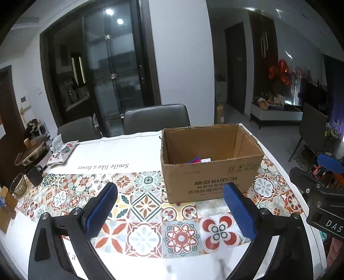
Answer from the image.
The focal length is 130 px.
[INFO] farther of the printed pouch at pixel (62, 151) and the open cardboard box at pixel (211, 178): the printed pouch
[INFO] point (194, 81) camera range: 123.3 cm
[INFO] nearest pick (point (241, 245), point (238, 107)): point (241, 245)
